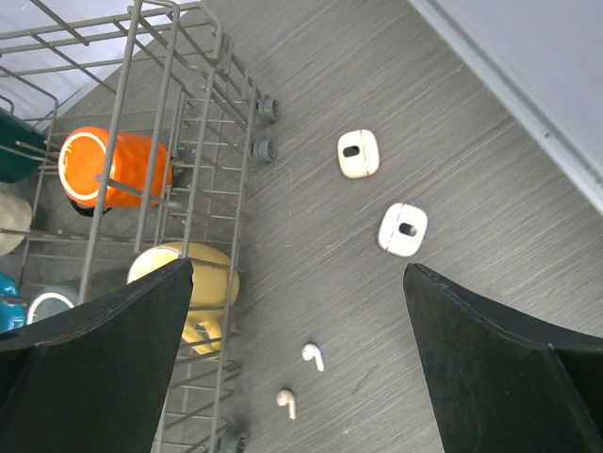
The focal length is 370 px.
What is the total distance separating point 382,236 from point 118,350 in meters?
0.319

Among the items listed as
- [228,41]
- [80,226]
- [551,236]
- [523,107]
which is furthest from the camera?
[80,226]

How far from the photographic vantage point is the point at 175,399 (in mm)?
439

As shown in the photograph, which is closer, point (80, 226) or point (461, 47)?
point (461, 47)

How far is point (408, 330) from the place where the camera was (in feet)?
1.249

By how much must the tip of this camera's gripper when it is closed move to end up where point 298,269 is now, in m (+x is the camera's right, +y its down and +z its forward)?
(-0.003, 0.032, 0.274)

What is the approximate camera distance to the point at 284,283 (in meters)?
0.425

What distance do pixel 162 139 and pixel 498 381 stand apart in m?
0.487

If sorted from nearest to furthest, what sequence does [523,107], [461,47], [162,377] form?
1. [162,377]
2. [523,107]
3. [461,47]

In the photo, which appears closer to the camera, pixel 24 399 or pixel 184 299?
pixel 24 399

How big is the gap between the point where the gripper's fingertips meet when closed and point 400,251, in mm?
250

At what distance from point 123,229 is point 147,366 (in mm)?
414

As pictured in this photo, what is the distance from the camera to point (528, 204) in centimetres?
37.0

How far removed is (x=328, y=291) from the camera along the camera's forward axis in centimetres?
41.0

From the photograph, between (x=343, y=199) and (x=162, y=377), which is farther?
(x=343, y=199)

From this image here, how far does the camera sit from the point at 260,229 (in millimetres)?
444

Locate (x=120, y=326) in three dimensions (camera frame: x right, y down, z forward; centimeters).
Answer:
(-4.6, 2.5, 9.2)

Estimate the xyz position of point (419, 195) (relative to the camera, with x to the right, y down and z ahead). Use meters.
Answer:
(0.127, -0.033, 0.400)

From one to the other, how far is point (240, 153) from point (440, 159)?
0.215 metres

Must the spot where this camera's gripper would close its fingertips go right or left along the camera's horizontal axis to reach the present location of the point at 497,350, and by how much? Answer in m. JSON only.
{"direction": "right", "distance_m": 0.044}

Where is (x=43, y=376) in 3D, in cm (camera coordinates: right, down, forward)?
(-4.6, 2.7, 6.5)

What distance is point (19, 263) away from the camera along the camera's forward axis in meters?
0.510

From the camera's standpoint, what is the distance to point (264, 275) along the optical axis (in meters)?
0.434

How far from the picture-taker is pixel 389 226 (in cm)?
38.1

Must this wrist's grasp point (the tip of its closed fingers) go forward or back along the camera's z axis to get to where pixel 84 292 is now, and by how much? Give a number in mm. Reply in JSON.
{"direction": "forward", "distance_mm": 58}

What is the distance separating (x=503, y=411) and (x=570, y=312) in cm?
34.4

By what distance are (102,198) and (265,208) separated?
23.9 cm
